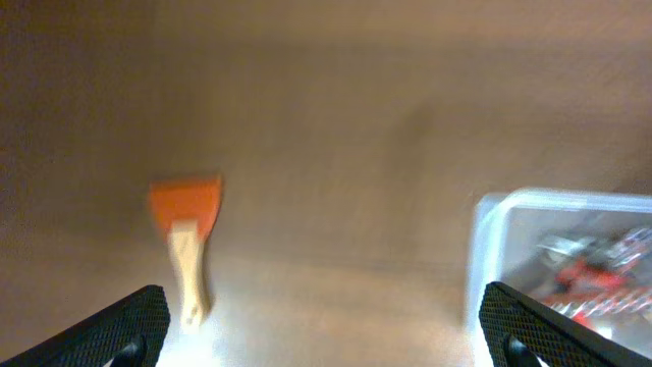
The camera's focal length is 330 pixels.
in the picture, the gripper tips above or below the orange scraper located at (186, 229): Below
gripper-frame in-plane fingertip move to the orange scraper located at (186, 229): Left 0.178 m, down 0.164 m
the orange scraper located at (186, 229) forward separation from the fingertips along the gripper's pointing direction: 0.280 m
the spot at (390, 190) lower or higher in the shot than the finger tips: Higher
